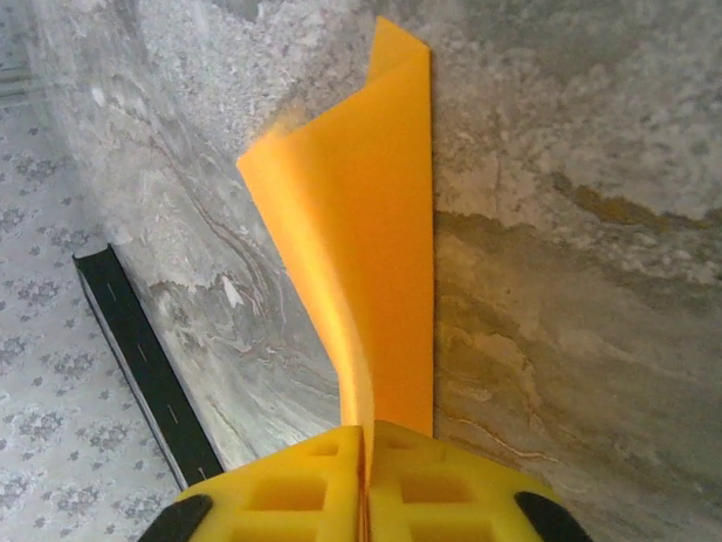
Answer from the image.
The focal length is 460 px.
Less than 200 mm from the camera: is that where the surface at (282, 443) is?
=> No.
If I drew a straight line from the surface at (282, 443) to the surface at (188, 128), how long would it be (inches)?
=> About 7.2 in, straight-line.
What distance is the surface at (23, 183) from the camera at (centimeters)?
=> The surface at (23, 183) sits about 65.2 cm away.
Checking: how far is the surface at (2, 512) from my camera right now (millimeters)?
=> Roughly 578 mm.
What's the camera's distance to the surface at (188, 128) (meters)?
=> The depth is 0.190 m.
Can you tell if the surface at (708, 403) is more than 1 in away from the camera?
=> Yes.
